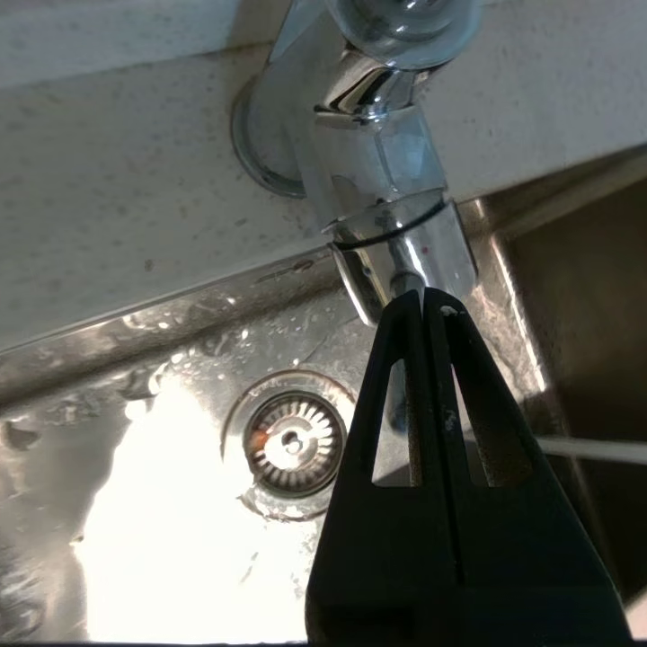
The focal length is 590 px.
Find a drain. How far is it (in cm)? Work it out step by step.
Pixel: (285, 434)
Edge pixels: (264, 515), (302, 370)
Size in pixels = √((302 − 264)² + (515 − 370)²) = 150 px
Actual size ≈ 11.8 cm
Distance = focal length × actual size / size in pixels = 590 × 11.8 / 150 = 46.4 cm
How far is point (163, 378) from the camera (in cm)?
43.8
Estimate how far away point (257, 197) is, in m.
0.249
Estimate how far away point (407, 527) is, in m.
0.080
